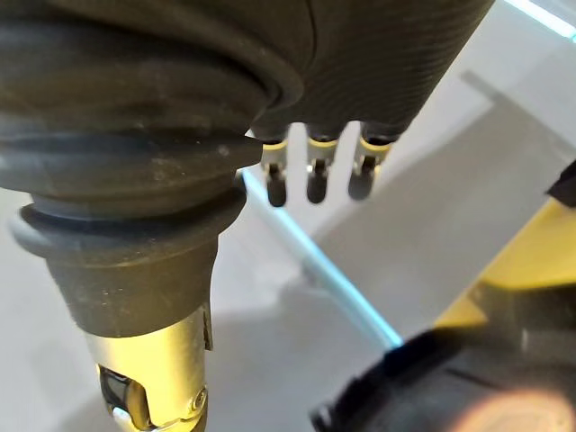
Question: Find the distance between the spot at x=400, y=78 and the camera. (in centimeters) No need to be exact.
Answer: Approximately 7 cm.

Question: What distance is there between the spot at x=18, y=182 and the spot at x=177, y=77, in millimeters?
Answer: Approximately 39 mm.

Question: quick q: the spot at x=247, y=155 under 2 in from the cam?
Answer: No.

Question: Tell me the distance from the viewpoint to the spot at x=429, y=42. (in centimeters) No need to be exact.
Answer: Approximately 6 cm.

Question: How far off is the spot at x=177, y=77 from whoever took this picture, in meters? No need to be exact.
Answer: Approximately 0.05 m.

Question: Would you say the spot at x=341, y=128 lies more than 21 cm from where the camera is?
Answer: No.

